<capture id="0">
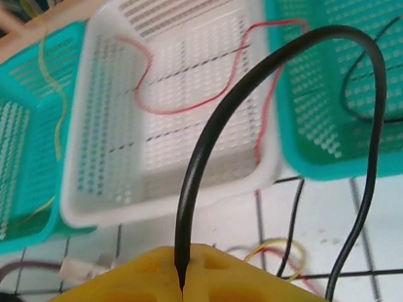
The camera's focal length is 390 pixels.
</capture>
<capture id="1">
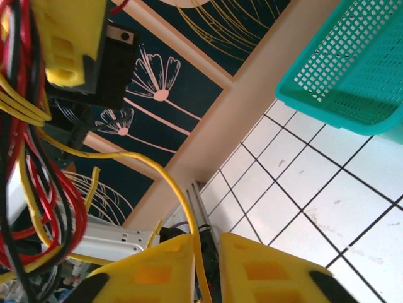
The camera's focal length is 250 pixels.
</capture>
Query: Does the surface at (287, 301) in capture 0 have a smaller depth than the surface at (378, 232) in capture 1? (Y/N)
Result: Y.
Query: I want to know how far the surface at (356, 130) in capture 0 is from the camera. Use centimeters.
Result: 40.4
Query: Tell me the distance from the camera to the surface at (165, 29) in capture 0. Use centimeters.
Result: 59.5
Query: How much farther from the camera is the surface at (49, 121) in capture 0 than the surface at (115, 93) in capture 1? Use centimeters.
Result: 52.1
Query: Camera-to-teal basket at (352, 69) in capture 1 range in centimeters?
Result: 49.4
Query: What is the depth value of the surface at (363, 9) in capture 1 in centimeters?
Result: 46.4
